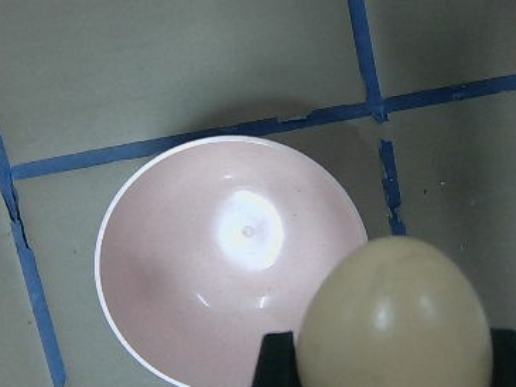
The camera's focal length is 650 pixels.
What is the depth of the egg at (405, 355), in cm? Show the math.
Real span ~ 4.3 cm
Opposite edges: (297, 355), (491, 355)
Span in the image = 491 - 297 = 194 px
Depth = focal length * real span / span in the image = 650 * 4.3 / 194 = 14.4 cm
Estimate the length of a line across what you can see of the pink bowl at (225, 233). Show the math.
Real span ~ 14.3 cm
Opposite edges: (132, 357), (293, 150)
Span in the image = sqrt((293 - 132)**2 + (357 - 150)**2) = 262 px
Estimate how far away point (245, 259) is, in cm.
41.2
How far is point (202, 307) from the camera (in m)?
0.408
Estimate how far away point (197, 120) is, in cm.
40.6
